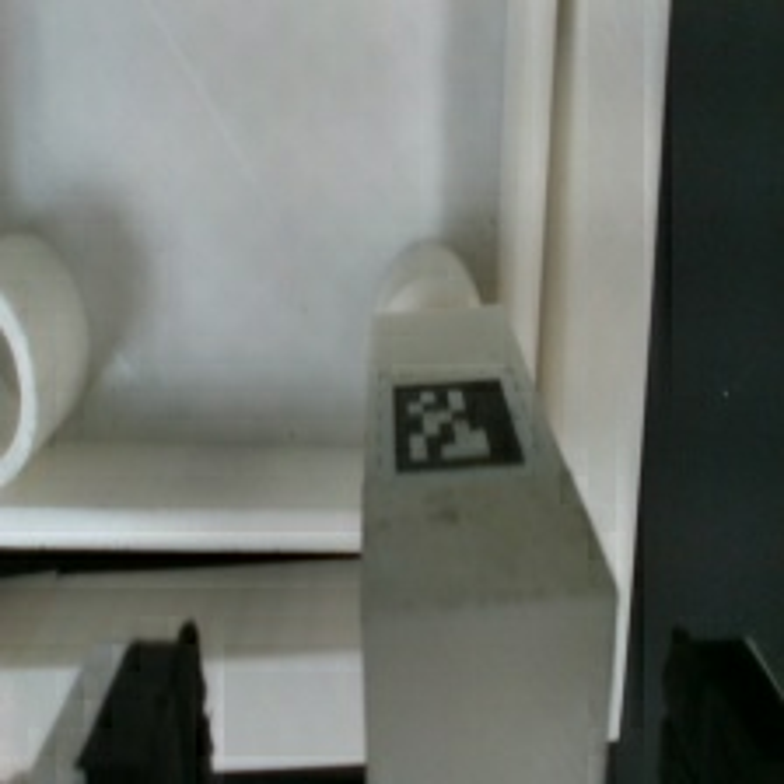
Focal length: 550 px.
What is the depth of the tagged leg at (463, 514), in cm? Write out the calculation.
Actual size: about 3.1 cm
Endpoints: (365, 514), (586, 514)
Size in pixels = 586 - 365 = 221 px
Depth = focal length * actual size / size in pixels = 550 * 3.1 / 221 = 7.7 cm
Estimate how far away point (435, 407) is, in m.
0.098
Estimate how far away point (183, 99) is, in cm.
15.2
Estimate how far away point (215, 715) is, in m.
0.155
